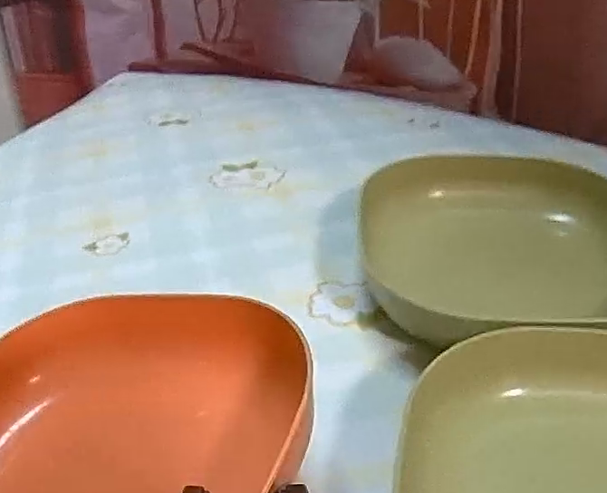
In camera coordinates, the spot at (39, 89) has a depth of 93.5 centimeters.
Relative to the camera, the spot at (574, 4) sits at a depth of 51.5 centimeters.
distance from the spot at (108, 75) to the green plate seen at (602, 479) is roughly 79.0 centimeters
